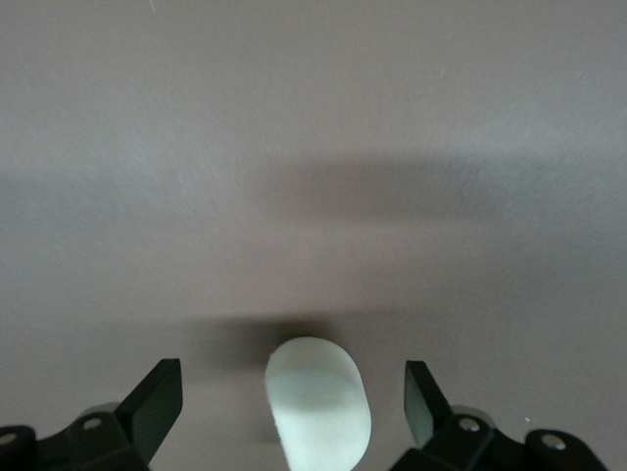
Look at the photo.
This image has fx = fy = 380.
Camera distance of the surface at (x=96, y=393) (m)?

0.199 m

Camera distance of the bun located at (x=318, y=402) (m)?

0.168 m

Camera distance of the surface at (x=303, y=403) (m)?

0.168 m

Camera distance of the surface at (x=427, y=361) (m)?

0.202 m

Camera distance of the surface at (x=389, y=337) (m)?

0.199 m

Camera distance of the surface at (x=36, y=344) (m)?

0.193 m

